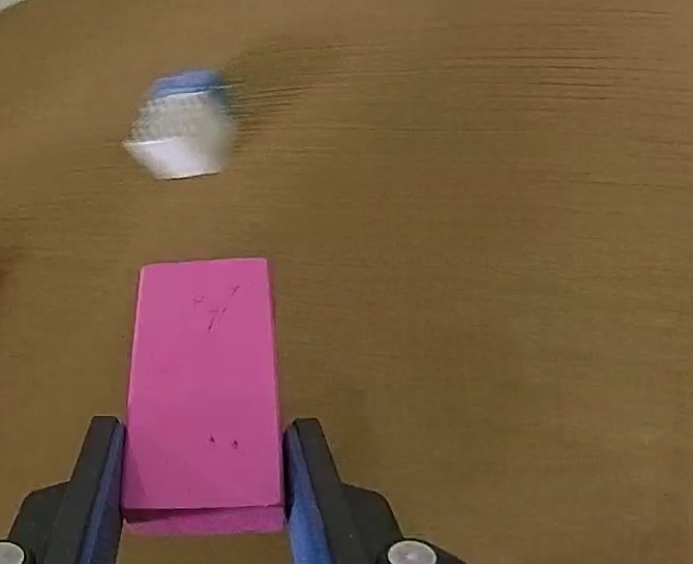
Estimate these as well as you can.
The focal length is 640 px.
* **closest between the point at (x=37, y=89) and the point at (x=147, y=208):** the point at (x=147, y=208)
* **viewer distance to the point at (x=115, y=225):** 321 millimeters
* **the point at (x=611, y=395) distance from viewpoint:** 182 millimeters
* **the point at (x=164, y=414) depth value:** 111 millimeters
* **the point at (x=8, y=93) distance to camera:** 494 millimeters
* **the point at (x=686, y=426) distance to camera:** 167 millimeters
